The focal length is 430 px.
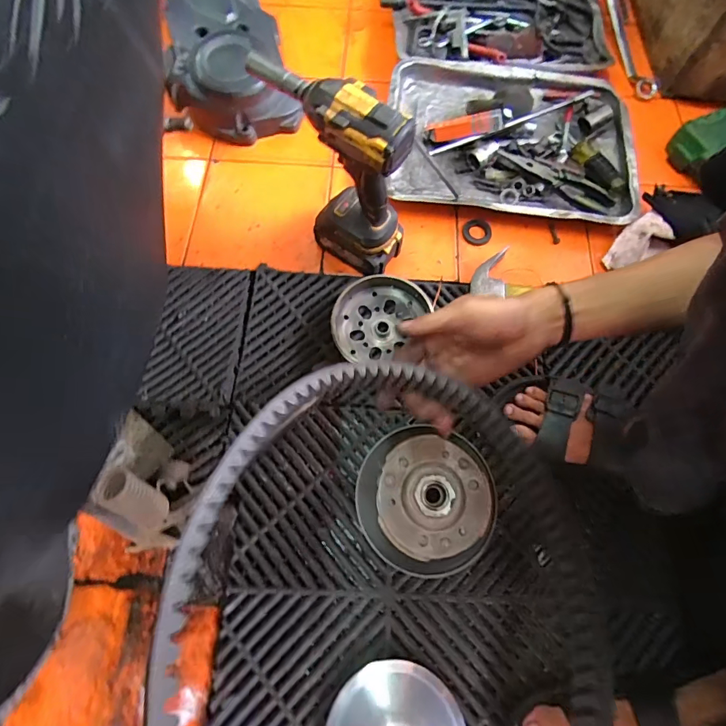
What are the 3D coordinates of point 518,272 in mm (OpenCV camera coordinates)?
(221, -131, 593)

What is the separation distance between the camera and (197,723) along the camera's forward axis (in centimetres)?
45.6

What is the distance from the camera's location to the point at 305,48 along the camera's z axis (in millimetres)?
810

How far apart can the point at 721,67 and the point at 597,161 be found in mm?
253

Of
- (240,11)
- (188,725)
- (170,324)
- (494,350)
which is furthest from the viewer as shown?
(240,11)

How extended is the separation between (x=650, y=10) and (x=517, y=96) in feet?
1.13

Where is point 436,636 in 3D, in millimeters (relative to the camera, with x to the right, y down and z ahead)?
(80, 289, 485)

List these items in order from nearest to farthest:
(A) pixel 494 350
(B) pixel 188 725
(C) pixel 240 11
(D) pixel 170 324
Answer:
1. (A) pixel 494 350
2. (B) pixel 188 725
3. (D) pixel 170 324
4. (C) pixel 240 11

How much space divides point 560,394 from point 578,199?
0.32 metres

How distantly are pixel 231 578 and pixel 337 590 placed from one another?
4.60 inches

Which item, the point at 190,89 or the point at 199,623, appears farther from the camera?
the point at 190,89

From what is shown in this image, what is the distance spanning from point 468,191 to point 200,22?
50.3cm

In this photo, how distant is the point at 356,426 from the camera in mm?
555

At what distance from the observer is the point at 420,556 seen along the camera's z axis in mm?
432

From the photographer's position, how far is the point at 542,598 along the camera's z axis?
0.49m

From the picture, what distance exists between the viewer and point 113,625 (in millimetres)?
484

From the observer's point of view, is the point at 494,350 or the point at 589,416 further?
the point at 589,416

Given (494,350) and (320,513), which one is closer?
(494,350)

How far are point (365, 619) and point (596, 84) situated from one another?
85.3cm

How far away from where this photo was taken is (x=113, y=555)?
19.59 inches

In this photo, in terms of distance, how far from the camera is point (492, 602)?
494 millimetres

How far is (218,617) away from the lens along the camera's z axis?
48.4 cm

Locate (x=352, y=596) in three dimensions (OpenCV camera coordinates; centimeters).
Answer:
(-1.1, 25.3, 49.5)
